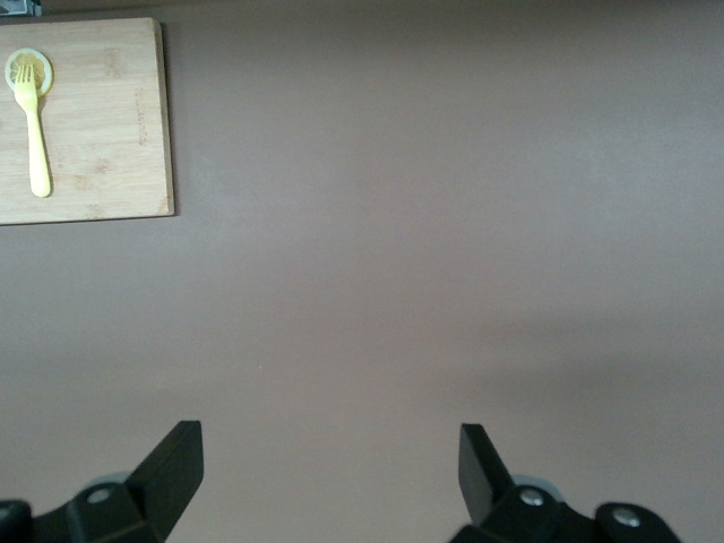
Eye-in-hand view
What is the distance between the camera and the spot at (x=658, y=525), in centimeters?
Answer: ~9.3 cm
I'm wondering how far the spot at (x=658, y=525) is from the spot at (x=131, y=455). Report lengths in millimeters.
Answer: ~649 mm
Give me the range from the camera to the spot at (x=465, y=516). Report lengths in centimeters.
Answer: ~57.2 cm
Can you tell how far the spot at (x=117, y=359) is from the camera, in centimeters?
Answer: ~57.6 cm
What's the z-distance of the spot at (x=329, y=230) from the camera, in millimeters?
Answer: ~553 mm
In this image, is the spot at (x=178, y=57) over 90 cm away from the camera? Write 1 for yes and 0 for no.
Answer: 0
